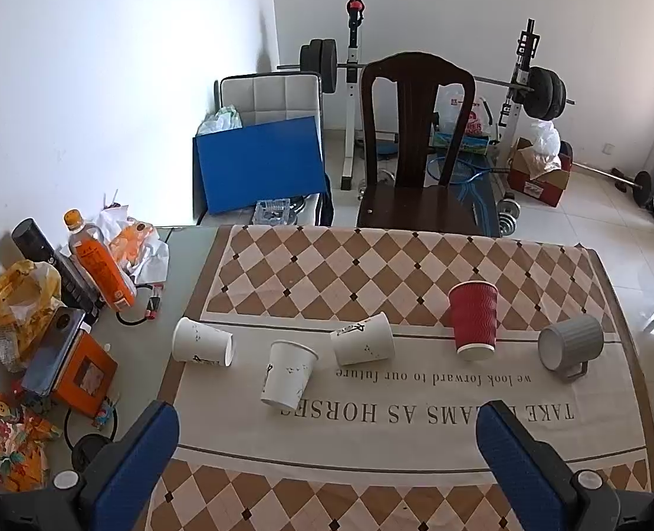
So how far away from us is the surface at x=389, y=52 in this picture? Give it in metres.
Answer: The surface at x=389, y=52 sits about 2.003 m away.
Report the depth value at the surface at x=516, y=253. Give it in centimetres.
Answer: Approximately 73.2 cm.
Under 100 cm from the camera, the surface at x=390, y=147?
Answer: No
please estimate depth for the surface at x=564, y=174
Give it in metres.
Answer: 1.865 m or so.
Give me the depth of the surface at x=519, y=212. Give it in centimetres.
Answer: Approximately 198.4 cm.
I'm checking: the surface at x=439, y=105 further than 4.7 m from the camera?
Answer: No
